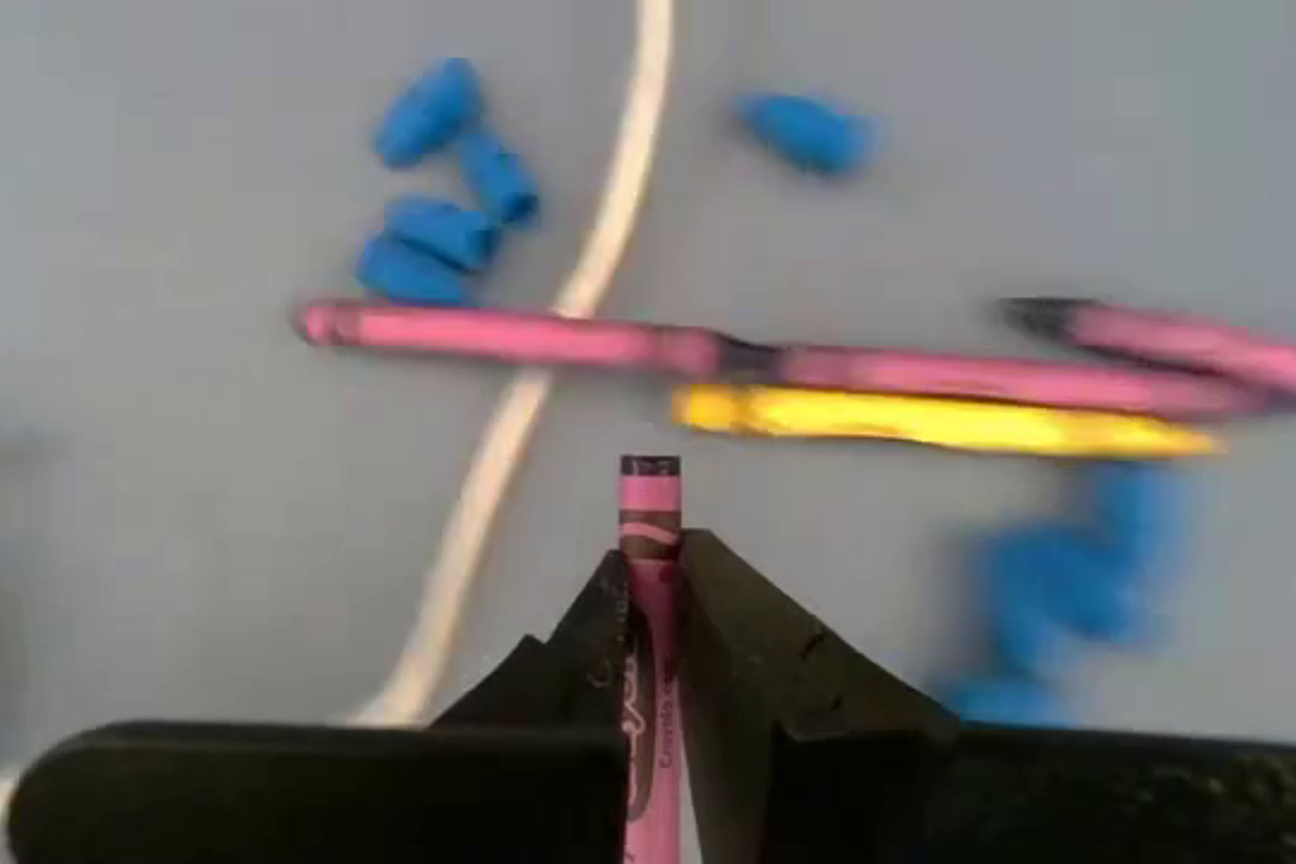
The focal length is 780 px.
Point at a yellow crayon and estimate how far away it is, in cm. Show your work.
Position in the image: (738, 409)
Edges: (675, 404), (1219, 443)
Size in pixels = sqrt((1219 - 675)**2 + (443 - 404)**2) = 545 px
Physical size ~ 9.3 cm
Distance from the camera = focal length * physical size / size in pixels = 780 * 9.3 / 545 = 13.3 cm
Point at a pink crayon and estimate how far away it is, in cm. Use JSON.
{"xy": [651, 471], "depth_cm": 9.7}
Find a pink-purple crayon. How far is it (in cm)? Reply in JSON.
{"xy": [514, 337], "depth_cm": 13.6}
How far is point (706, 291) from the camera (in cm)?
14.5
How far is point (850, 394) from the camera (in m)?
0.135
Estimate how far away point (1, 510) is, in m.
0.153
